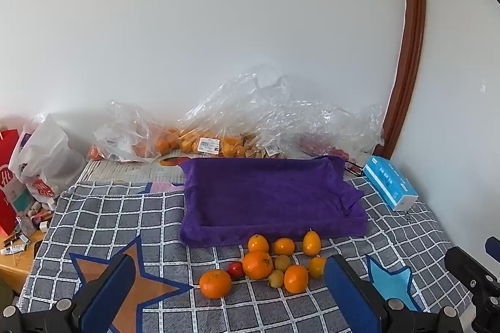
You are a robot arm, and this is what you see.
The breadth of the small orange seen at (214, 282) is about 4 cm.
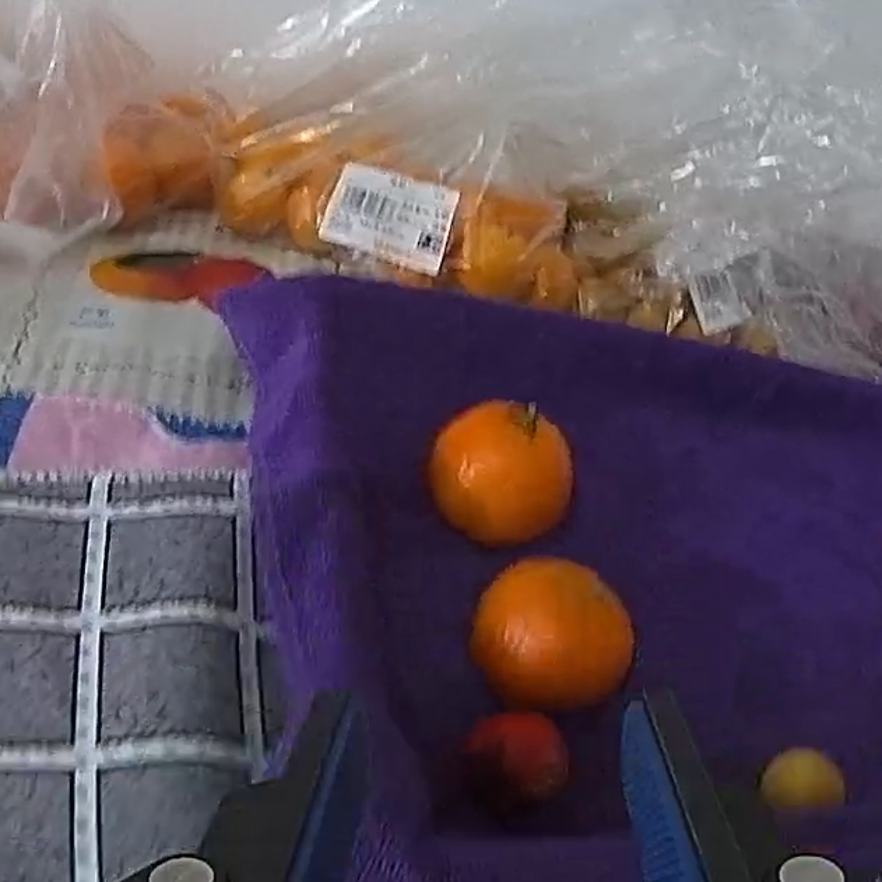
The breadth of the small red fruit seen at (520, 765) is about 2 cm.
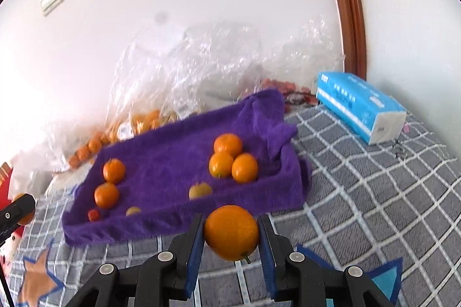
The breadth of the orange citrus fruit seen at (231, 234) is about 3 cm.
